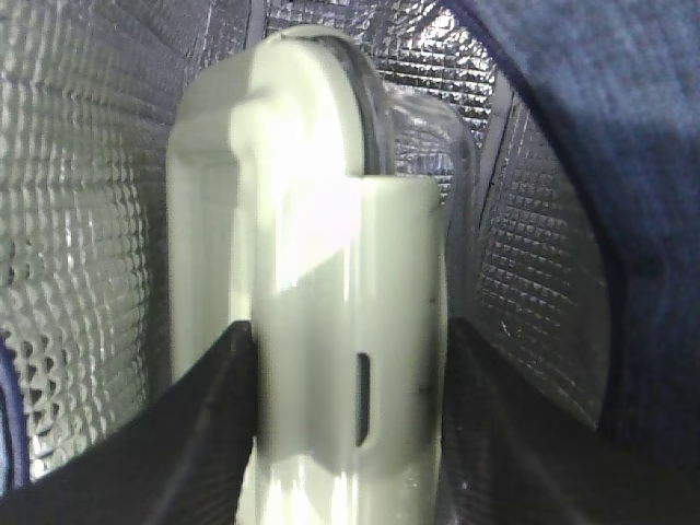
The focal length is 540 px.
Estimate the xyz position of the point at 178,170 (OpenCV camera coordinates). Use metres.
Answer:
(-0.045, -0.019, 0.140)

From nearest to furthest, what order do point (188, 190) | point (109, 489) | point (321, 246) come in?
point (109, 489) < point (321, 246) < point (188, 190)

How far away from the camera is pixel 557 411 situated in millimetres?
82

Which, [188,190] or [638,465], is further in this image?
[188,190]

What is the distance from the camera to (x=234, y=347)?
0.331 feet

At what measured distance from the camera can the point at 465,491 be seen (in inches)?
3.81

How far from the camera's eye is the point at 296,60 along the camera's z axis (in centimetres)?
9.4

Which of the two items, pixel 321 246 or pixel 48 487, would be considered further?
pixel 321 246

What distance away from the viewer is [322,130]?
8.9 centimetres

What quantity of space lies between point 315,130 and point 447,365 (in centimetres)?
5.1

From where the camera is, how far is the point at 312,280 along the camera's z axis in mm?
90

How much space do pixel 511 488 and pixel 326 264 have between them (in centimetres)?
4.2

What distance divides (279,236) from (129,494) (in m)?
0.045

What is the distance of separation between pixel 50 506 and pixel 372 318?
0.049 m

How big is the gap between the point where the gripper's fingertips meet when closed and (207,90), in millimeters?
68

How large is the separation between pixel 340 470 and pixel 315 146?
0.056 meters

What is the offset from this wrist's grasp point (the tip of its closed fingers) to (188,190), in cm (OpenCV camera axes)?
(-4.1, -3.9, 1.8)

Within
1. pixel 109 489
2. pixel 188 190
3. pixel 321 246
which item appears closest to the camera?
pixel 109 489

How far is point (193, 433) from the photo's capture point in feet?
0.246

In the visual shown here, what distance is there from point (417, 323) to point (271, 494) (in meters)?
0.044

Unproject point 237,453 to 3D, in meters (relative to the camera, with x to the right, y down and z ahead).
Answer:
(-0.020, 0.038, 0.096)

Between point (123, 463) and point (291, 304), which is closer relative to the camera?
point (123, 463)

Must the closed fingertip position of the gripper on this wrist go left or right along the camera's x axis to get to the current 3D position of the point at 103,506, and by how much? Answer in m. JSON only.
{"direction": "left", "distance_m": 0.025}

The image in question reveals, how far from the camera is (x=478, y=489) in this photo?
0.089 metres

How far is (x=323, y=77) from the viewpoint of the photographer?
0.090m

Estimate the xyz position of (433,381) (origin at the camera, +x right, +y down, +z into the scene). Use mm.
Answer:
(15, 25, 98)
